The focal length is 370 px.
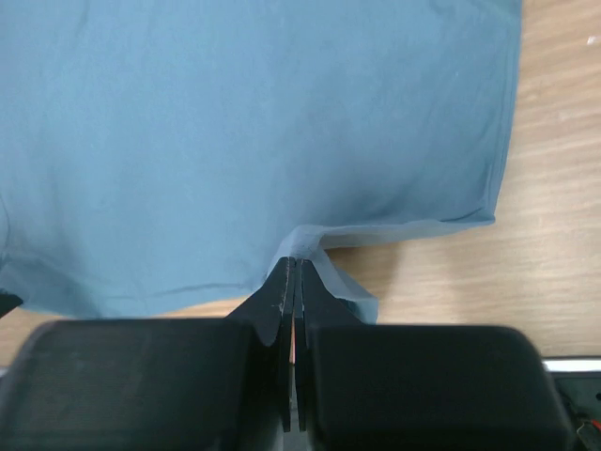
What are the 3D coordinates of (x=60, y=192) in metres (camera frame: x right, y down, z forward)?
(-0.312, -0.042, 0.470)

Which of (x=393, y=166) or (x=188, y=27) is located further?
(x=188, y=27)

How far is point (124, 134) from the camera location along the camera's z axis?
0.423 metres

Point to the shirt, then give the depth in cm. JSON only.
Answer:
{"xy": [243, 123], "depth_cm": 37.0}

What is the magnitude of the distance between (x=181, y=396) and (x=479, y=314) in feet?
1.091

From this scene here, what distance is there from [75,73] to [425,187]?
1.399ft

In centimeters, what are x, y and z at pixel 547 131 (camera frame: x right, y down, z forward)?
(19.0, -7.3, 28.2)

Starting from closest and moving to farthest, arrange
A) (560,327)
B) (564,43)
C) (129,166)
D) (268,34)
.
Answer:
(564,43) → (560,327) → (268,34) → (129,166)

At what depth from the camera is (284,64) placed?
0.348 meters

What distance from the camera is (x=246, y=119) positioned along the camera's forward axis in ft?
1.208

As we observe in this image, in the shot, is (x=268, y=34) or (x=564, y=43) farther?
(x=268, y=34)

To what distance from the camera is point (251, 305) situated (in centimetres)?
9.4

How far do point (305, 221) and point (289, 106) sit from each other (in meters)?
0.111

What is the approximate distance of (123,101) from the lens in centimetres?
41.8

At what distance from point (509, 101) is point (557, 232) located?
0.110 metres

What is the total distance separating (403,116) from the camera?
0.317 metres

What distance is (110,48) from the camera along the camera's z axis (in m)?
0.416

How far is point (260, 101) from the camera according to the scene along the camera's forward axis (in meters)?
0.361
